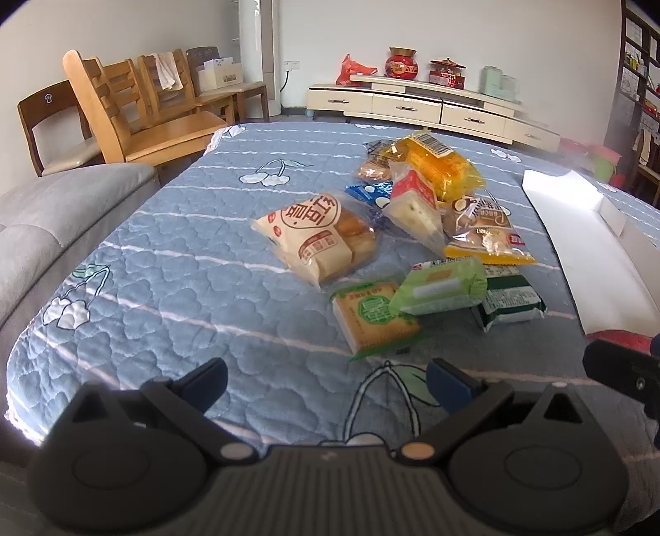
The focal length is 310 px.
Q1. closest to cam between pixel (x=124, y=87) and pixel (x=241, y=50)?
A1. pixel (x=124, y=87)

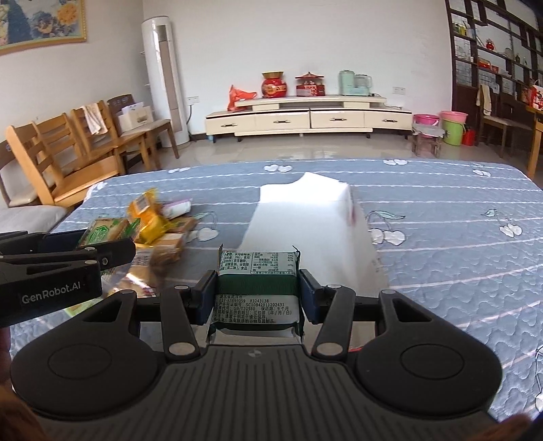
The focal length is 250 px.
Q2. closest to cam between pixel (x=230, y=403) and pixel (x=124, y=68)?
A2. pixel (x=230, y=403)

